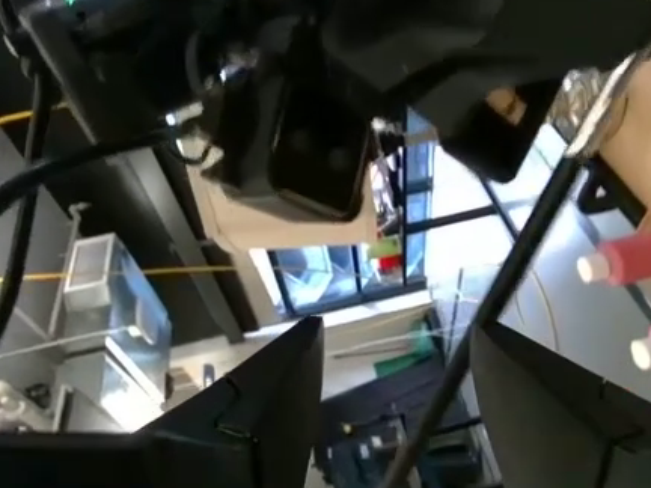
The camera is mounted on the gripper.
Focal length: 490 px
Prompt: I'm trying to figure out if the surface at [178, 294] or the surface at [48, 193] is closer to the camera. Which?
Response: The surface at [48, 193] is nearer the lens.

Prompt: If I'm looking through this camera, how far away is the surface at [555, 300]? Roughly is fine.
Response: It's roughly 274cm from the lens.

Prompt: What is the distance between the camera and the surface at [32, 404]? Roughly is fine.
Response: Its depth is about 268cm.

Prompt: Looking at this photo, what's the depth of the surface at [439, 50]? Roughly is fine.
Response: That's 14cm.

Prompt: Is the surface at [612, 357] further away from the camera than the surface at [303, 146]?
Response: yep

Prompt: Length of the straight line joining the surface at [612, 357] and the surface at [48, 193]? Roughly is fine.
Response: It comes to 383cm.

